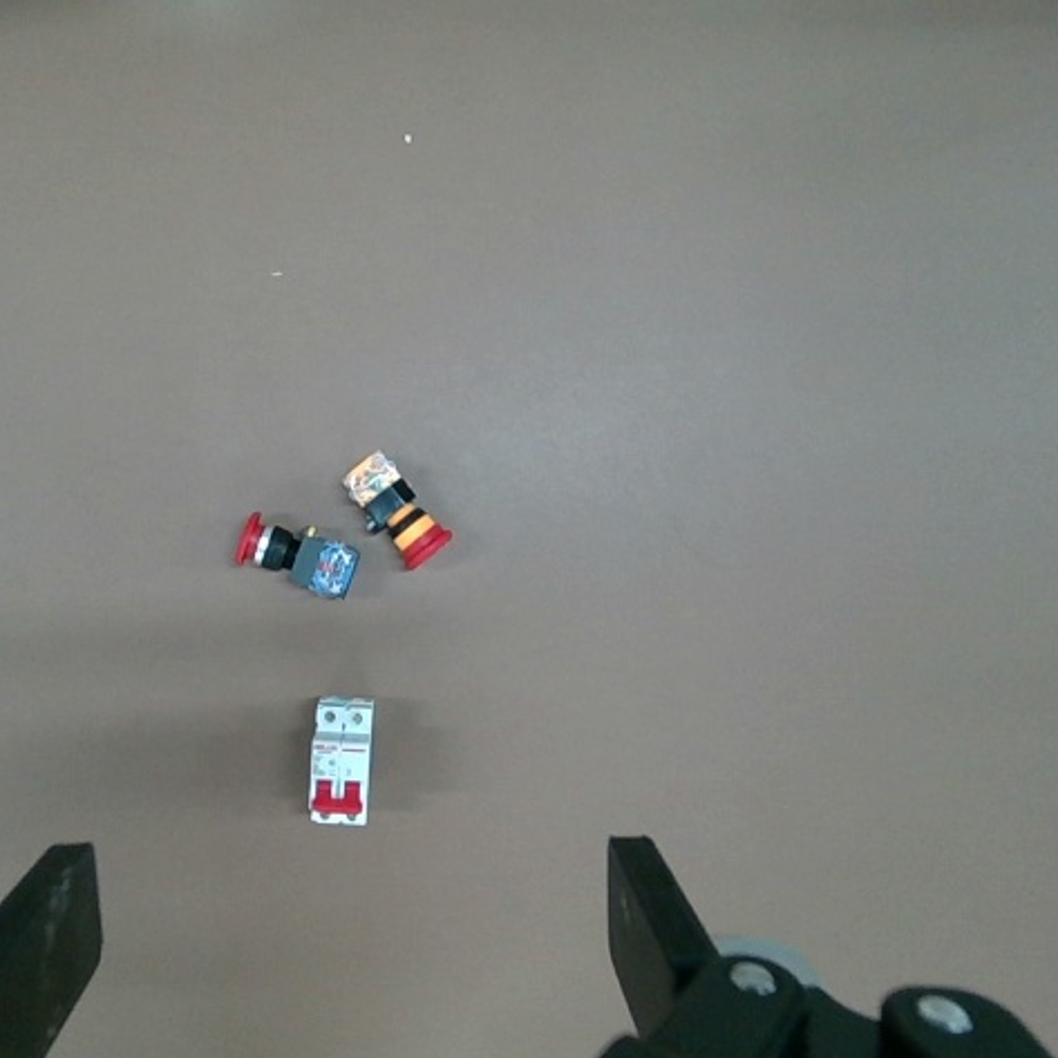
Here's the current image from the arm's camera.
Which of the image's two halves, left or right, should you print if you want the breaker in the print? left
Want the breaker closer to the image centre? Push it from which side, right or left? left
